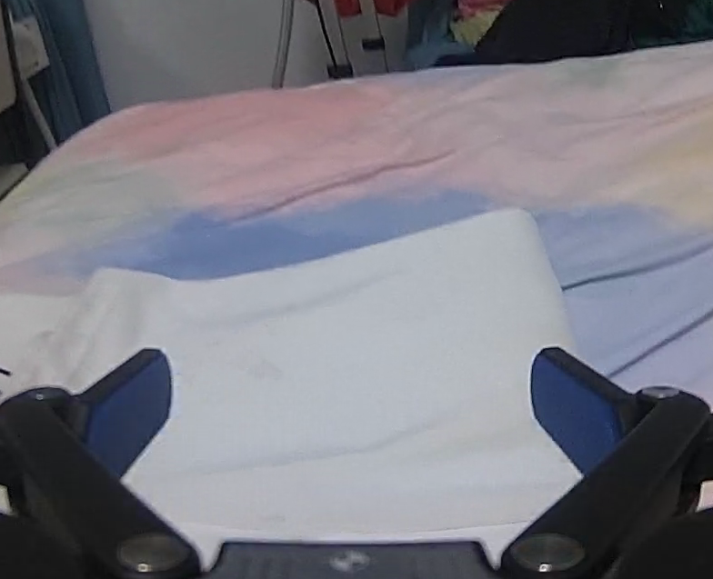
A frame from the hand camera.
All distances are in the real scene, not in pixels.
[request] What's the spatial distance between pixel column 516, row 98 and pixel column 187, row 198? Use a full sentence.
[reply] The distance of pixel column 516, row 98 from pixel column 187, row 198 is about 0.366 m.
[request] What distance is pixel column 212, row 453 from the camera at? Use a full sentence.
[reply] The range from the camera to pixel column 212, row 453 is 0.332 m.
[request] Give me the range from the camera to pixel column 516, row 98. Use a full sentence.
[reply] In camera coordinates, pixel column 516, row 98 has a depth of 0.706 m.
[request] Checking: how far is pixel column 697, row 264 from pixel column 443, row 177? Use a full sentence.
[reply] The straight-line distance between pixel column 697, row 264 and pixel column 443, row 177 is 0.249 m.
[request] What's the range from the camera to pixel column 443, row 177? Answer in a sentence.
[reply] The distance from the camera to pixel column 443, row 177 comes out to 0.603 m.
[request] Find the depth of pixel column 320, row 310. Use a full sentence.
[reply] From the lens, pixel column 320, row 310 is about 0.413 m away.
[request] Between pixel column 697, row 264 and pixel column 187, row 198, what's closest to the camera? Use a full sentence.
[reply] Pixel column 697, row 264 and pixel column 187, row 198 differ in depth, and the closer of them is pixel column 697, row 264.
